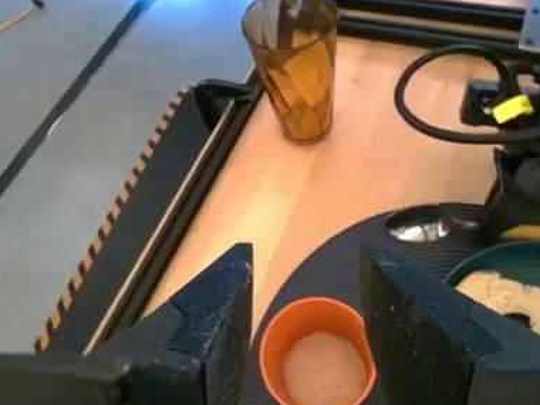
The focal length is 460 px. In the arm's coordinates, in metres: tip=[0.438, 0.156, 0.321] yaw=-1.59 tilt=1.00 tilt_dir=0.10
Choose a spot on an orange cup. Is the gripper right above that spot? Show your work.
Orange cup: at (309, 316)
Going straight down, the gripper lands: below the picture
Gap right in the picture ≈ -0.018 m
Gap up in the picture ≈ 0.077 m
Picture right, in the arm's axes = (cos(yaw), sin(yaw)) = (cos(-1.59), sin(-1.59)) = (-0.019, -1.000)
Picture up, in the arm's axes = (-sin(yaw), cos(yaw)) = (1.000, -0.019)
Move = gap right × picture right + gap up × picture up = -0.018 × (-0.019, -1.000) + 0.077 × (1.000, -0.019) = (0.077, 0.017) m
New position = tip + move = (0.438, 0.156) + (0.077, 0.017) = (0.515, 0.173) m
Distance to move = √(0.077² + 0.017²) = 0.079 m
Lined up (within 0.02 m)? 0.079 ≥ 0.02, so no
